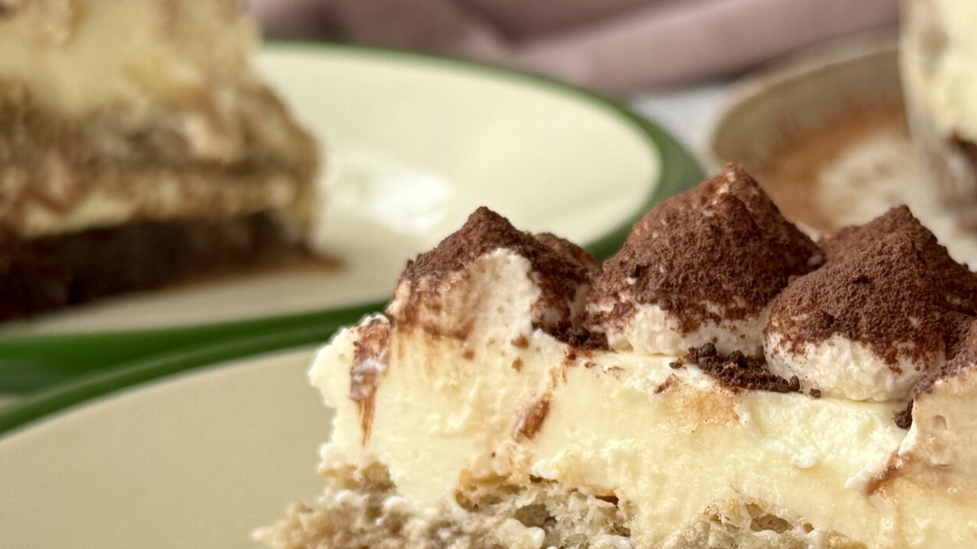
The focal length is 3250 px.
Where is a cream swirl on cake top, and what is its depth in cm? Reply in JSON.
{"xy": [700, 271], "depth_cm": 34.3}
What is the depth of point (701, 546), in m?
0.345
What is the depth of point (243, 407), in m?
0.418
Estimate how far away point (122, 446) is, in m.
0.406
